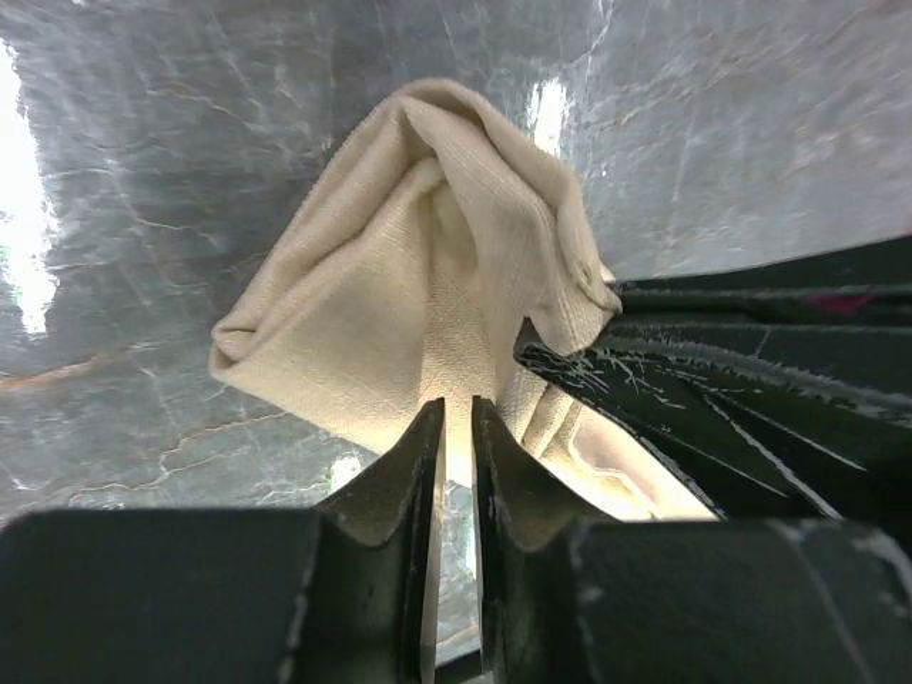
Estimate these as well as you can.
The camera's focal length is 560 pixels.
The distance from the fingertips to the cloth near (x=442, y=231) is 2 inches.
